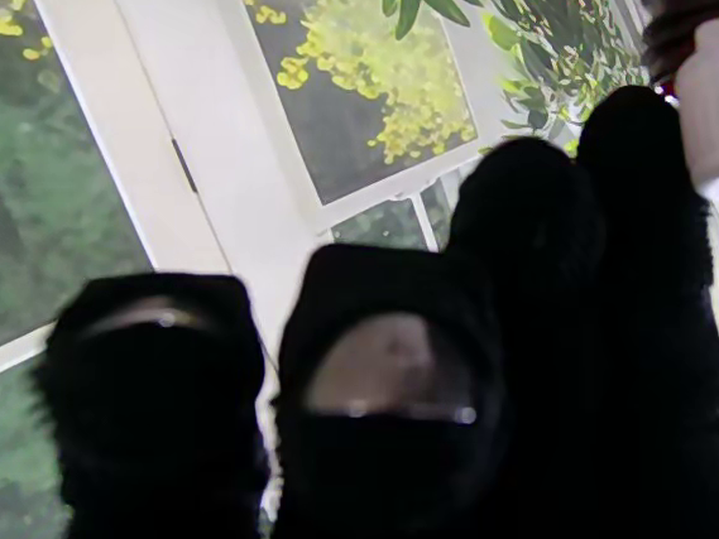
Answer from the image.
From the camera, how far is the spot at pixel (x=13, y=48)? I need it in inches. Answer in JSON.

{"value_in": 16.8}

Find the distance between the spot at pixel (x=85, y=200) and the camera. I need it in inches. Answer in JSON.

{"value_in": 17.7}

Range to the spot at pixel (x=257, y=111)? I need it in inches. Answer in JSON.

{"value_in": 20.4}

Depth order question: does the spot at pixel (x=345, y=150) come after the spot at pixel (x=75, y=256) going away from the camera? Answer in JSON.

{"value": true}

depth from camera for the spot at pixel (x=234, y=189)
I need it in inches. Answer in JSON.

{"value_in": 20.1}

